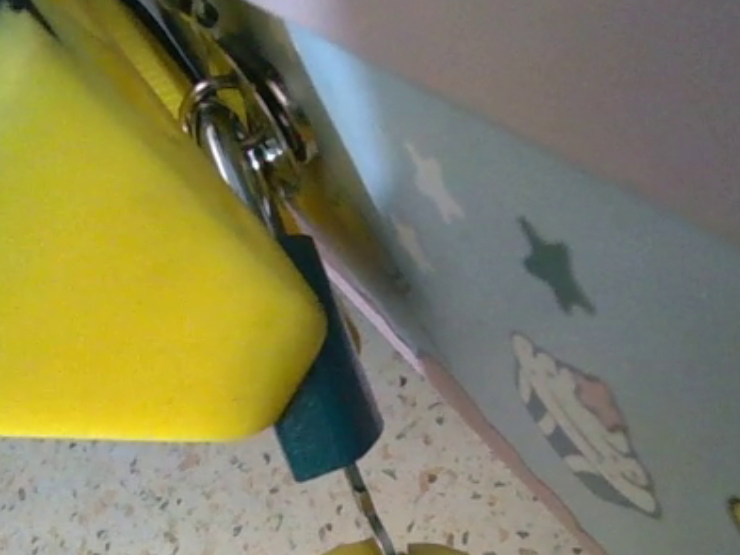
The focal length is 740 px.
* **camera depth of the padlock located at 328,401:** 7.3 cm
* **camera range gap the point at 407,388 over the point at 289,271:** 9.1 cm
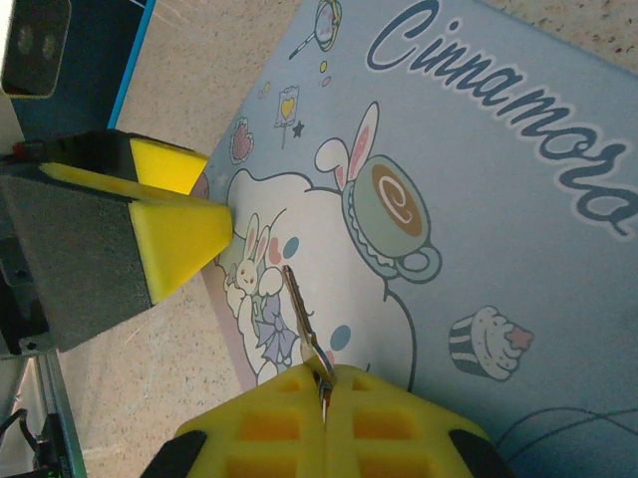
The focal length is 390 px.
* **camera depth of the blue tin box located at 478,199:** 8.1 cm
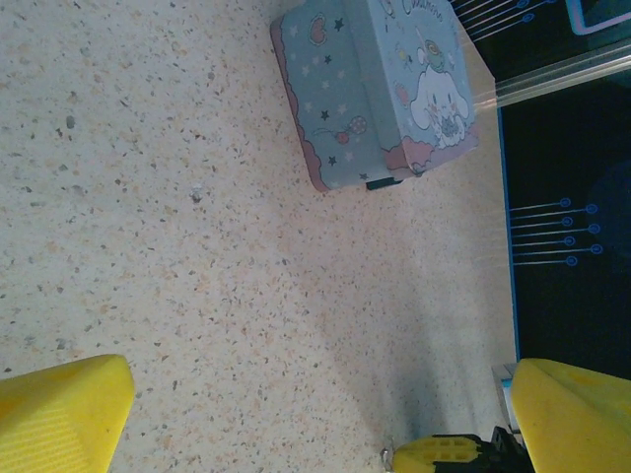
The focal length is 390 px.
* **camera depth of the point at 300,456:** 23.7 cm
